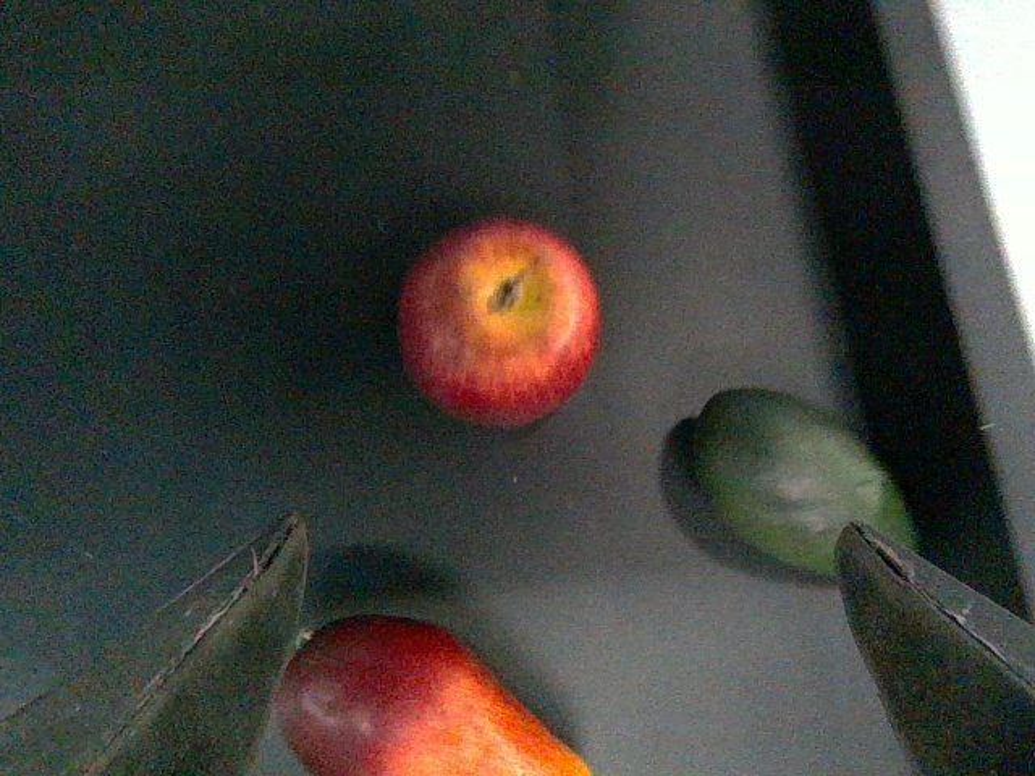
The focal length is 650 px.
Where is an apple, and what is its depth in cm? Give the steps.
Position in the image: (497, 320)
Endpoints: (499, 219), (499, 425)
Span in the image = 425 - 219 = 206 px
Actual span ~ 7.5 cm
Distance = focal length * actual span / span in the image = 650 * 7.5 / 206 = 23.7 cm
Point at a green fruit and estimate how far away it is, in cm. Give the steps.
Position in the image: (796, 480)
Endpoints: (741, 540), (854, 435)
Span in the image = sqrt((854 - 741)**2 + (540 - 435)**2) = 154 px
Actual span ~ 5.7 cm
Distance = focal length * actual span / span in the image = 650 * 5.7 / 154 = 24.1 cm
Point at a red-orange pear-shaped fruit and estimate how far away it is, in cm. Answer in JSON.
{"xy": [414, 704], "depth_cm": 20.5}
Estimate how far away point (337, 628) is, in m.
0.226
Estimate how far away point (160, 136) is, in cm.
30.4
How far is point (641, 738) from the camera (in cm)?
25.1
